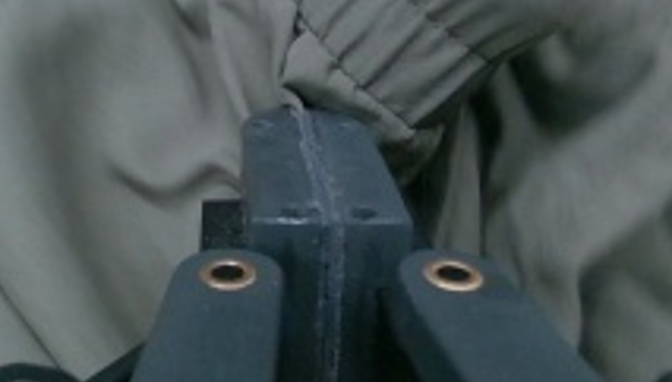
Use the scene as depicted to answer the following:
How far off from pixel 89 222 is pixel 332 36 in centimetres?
5.1

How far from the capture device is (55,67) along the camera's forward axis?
115 millimetres

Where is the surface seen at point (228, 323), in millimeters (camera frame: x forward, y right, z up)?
(64, -10, -12)

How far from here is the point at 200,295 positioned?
0.222 feet

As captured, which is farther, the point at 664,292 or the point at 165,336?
the point at 664,292

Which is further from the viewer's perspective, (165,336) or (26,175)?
(26,175)

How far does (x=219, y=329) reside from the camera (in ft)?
0.206

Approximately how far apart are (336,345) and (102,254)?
5.0 centimetres

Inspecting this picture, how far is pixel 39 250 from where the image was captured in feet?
0.354

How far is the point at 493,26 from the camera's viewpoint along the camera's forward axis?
0.094m

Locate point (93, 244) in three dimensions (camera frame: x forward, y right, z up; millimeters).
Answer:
(113, -41, -9)

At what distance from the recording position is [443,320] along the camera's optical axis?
2.66 inches

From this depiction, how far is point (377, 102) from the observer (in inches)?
4.04

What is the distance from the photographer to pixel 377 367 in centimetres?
8.3

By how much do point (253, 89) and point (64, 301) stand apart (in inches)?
1.83

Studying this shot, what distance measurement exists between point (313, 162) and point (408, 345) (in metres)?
0.030

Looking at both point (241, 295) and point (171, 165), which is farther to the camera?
point (171, 165)
